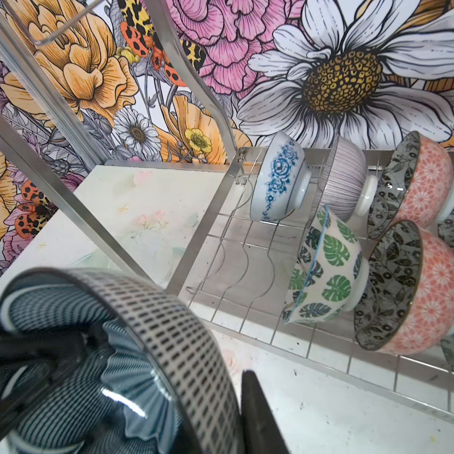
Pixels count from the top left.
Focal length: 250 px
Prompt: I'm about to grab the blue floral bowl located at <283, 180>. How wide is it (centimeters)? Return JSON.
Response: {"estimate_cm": 6.5}

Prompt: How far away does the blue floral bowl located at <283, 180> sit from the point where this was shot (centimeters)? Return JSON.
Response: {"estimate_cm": 30.2}

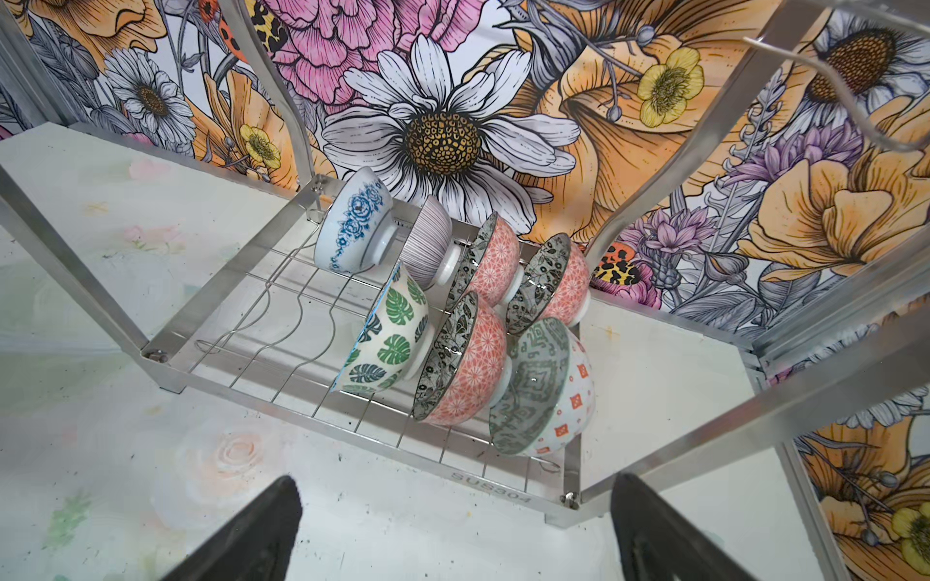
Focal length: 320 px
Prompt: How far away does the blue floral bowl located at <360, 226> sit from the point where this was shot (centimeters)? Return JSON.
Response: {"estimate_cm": 32.2}

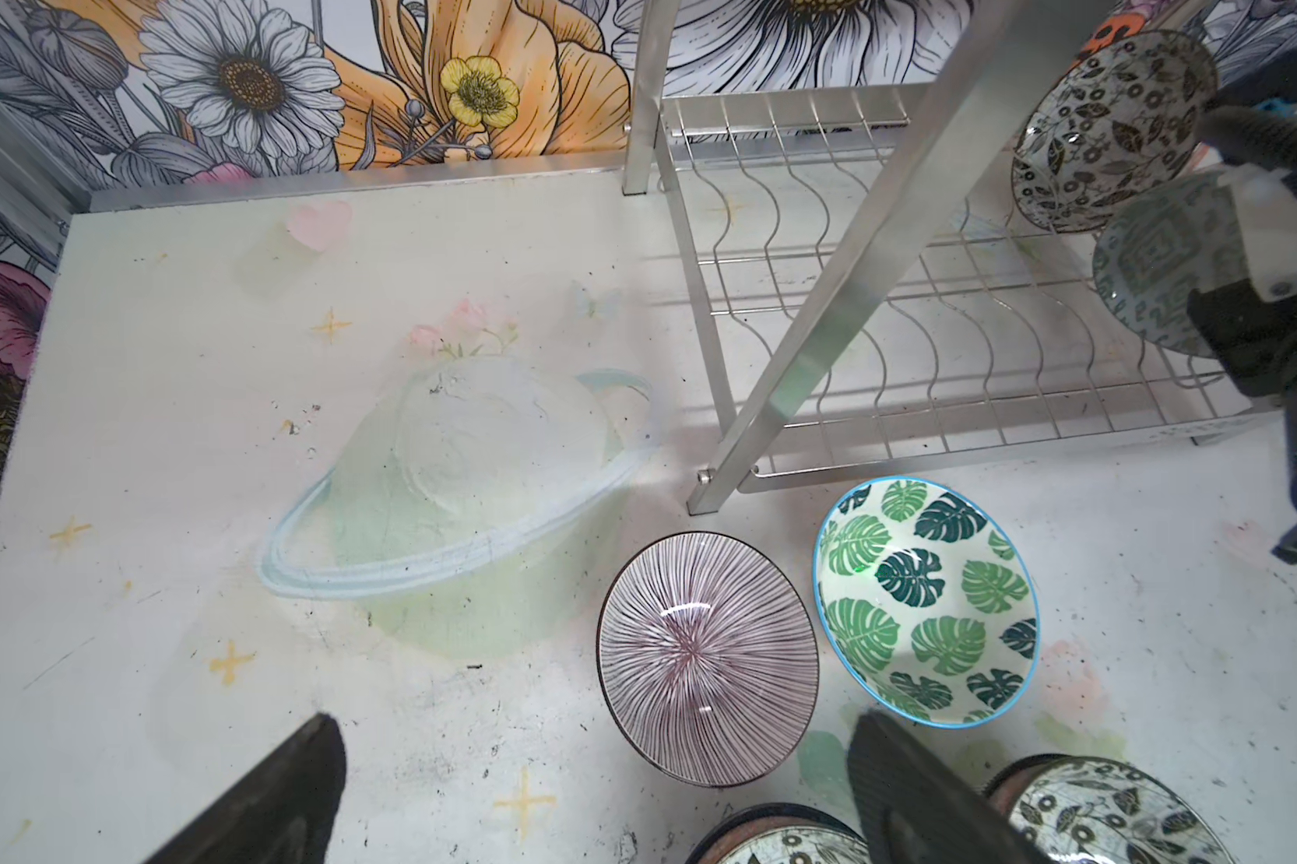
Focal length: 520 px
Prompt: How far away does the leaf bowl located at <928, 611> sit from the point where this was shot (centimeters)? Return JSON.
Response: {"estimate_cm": 32.2}

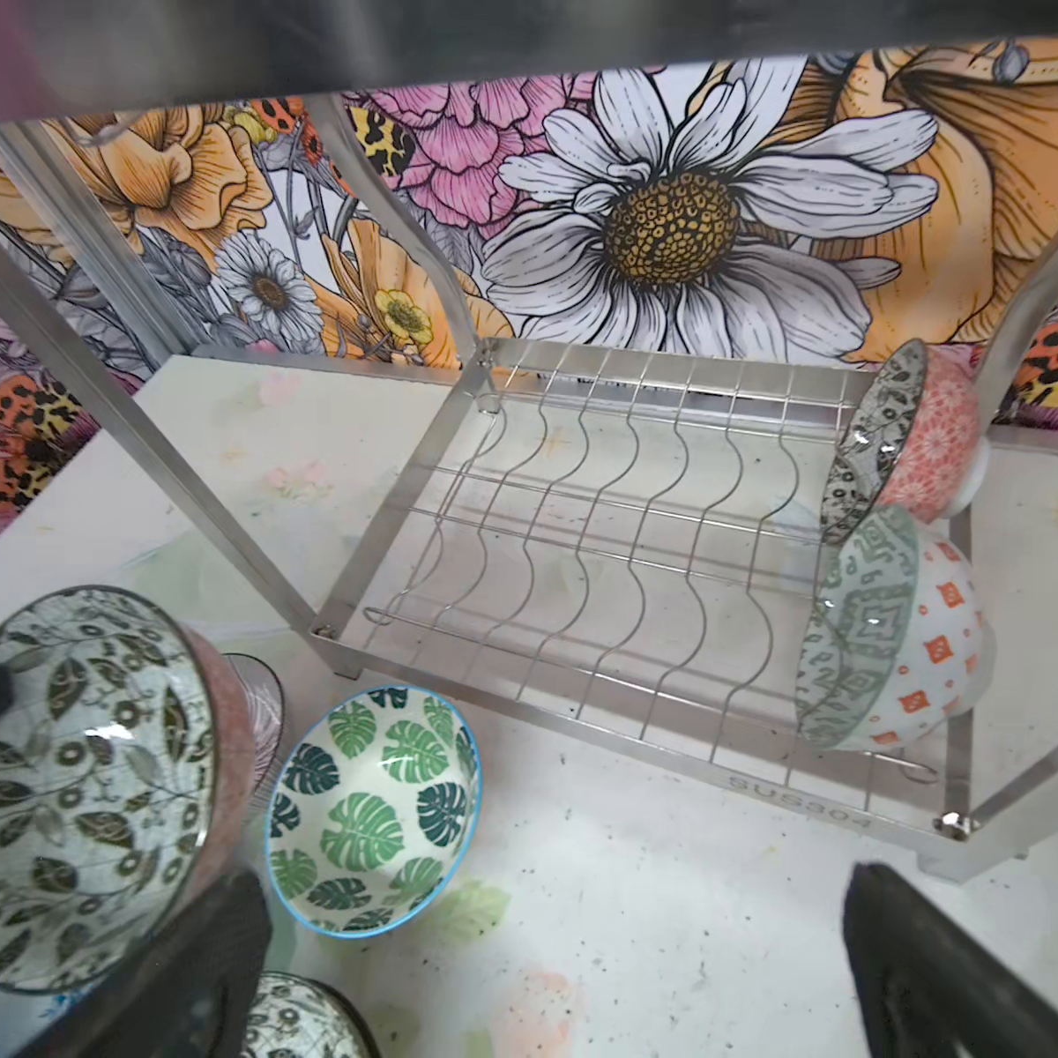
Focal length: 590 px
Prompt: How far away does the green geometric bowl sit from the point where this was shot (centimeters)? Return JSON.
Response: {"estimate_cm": 37.0}

